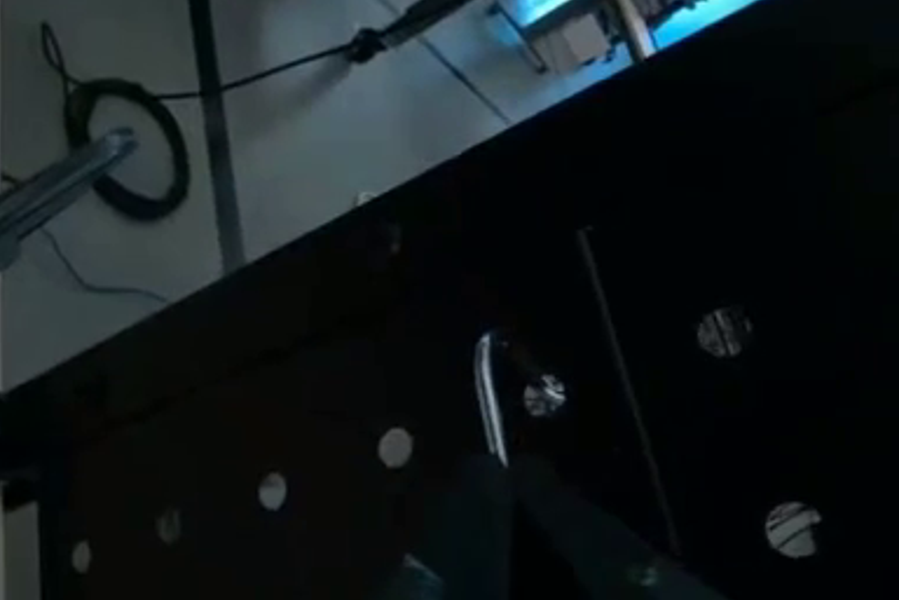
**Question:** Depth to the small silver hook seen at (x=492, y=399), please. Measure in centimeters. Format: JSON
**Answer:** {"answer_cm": 14.0}

